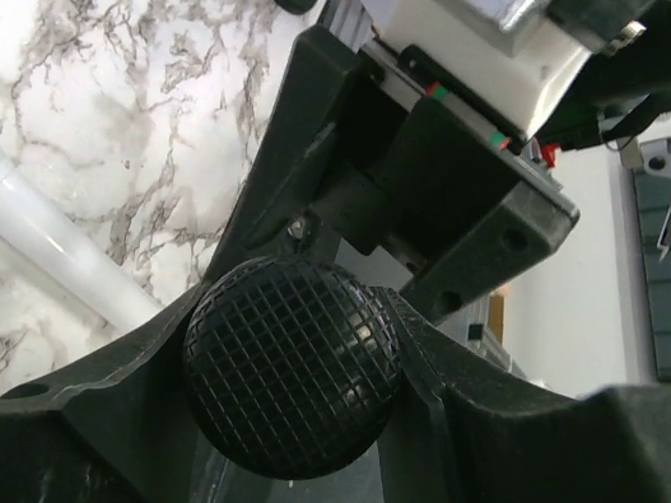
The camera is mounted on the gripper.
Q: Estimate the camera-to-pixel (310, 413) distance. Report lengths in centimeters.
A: Close to 10.2 cm.
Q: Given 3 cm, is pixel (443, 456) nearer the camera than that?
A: No.
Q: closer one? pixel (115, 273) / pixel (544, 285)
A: Pixel (115, 273).
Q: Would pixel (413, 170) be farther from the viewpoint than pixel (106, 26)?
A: No.
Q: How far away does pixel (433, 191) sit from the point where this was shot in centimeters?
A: 16.9 cm.
